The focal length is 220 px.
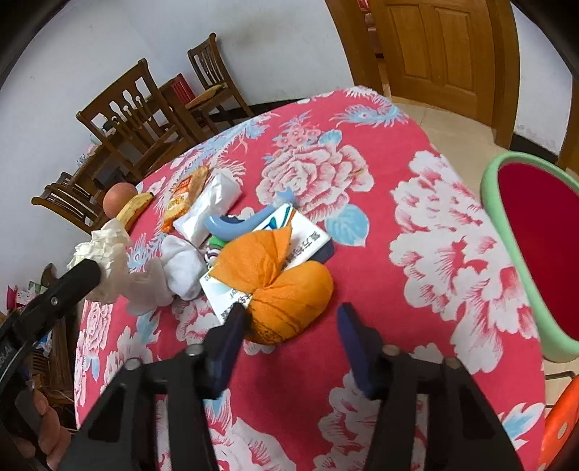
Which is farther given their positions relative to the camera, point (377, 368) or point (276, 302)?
point (276, 302)

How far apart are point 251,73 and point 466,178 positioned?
64.04 inches

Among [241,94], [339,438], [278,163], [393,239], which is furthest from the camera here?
[241,94]

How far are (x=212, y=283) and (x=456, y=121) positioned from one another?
1.550m

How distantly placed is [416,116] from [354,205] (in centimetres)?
138.9

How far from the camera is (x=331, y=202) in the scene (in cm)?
17.5

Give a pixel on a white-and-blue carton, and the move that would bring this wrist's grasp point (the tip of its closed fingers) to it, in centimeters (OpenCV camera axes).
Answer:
(292,250), offset (0.1, -3.7, 1.0)

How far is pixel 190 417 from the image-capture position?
0.045 meters

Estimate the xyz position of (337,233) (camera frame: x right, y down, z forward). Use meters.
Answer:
(0.034, -0.013, 0.158)

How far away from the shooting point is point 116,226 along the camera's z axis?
0.120m

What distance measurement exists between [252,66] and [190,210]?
1.717m

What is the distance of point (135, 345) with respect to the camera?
17.5cm

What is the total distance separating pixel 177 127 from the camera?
0.938 m

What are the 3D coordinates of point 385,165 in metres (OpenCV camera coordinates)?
(0.086, -0.078, 0.176)

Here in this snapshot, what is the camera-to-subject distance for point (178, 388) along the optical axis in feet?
0.179

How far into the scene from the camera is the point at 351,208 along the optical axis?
0.542ft

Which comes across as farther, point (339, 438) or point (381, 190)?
point (381, 190)

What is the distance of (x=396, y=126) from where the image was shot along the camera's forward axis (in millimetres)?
202
